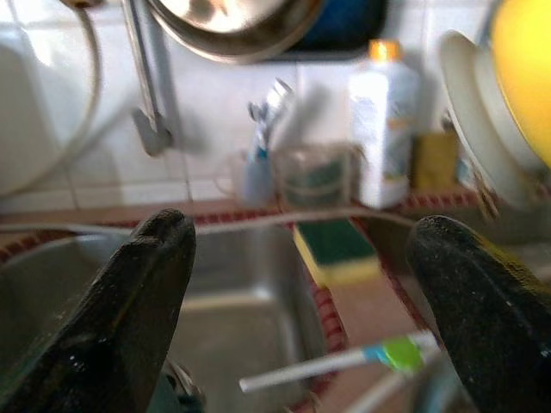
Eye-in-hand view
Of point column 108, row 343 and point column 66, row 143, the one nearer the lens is point column 108, row 343.
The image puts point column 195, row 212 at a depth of 0.54 m.
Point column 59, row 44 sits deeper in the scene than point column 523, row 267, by 0.41 m.
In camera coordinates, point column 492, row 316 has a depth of 0.07 m.
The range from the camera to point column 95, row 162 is 0.55 m.
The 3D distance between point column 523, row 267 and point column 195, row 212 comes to 0.50 m.
